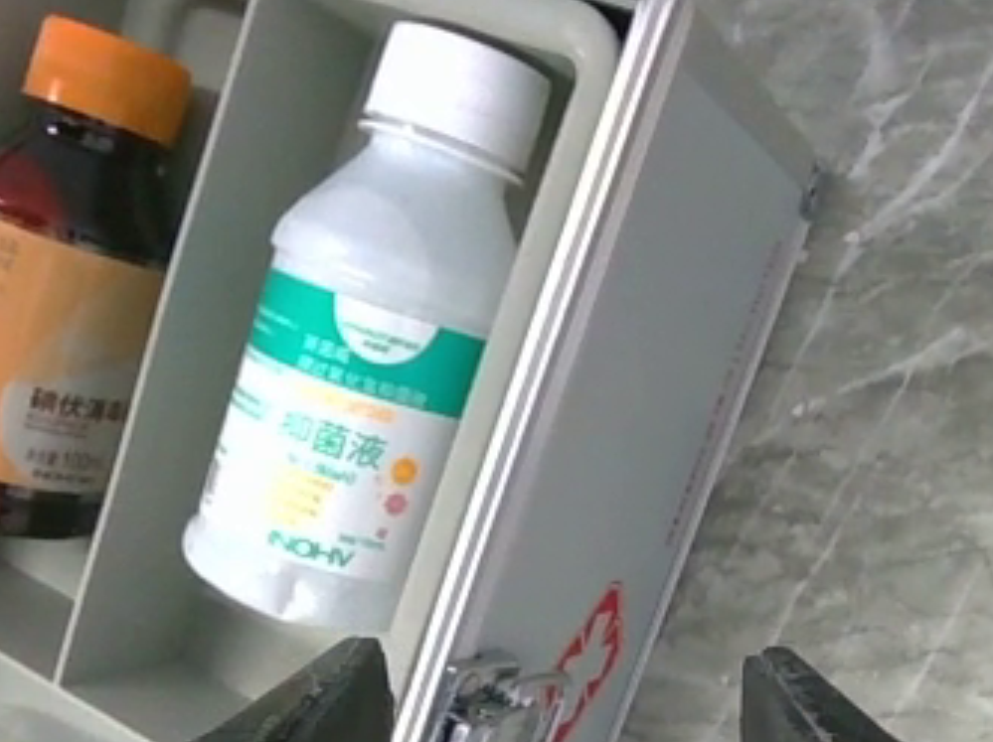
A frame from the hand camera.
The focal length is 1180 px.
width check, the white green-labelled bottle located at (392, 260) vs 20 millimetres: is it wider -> Yes.
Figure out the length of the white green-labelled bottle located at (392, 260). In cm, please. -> That's around 9.9 centimetres.
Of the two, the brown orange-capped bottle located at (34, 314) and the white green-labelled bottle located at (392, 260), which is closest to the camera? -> The white green-labelled bottle is in front.
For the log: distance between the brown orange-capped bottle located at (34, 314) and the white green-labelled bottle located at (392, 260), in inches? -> 3.2 inches
